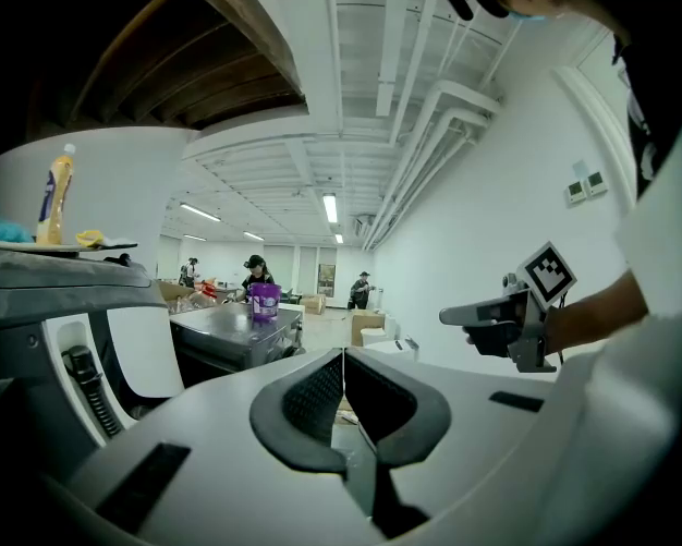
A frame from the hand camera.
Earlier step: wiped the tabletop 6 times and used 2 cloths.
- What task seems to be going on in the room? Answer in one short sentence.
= People seem to be working or cleaning up in a large white room, though the exact task isn't clear.
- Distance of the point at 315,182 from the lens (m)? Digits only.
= 2.41
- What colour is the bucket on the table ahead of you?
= Purple
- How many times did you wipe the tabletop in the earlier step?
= 6 times
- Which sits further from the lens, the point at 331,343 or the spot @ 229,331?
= point at 331,343
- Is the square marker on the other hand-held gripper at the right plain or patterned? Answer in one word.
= Patterned
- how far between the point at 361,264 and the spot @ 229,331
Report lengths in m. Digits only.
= 4.81
